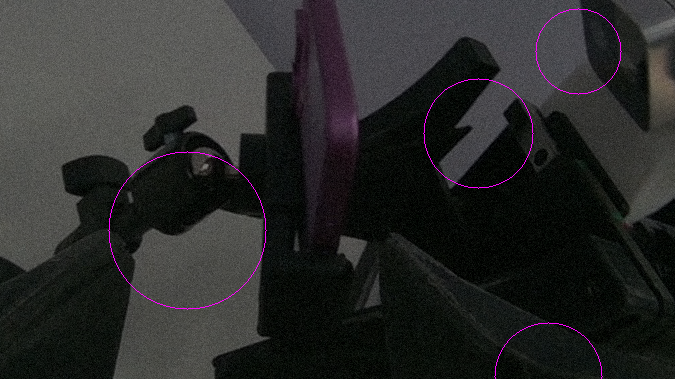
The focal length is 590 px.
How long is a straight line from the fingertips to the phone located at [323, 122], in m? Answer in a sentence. Measured from the fingertips, the phone located at [323, 122] is 0.036 m away.
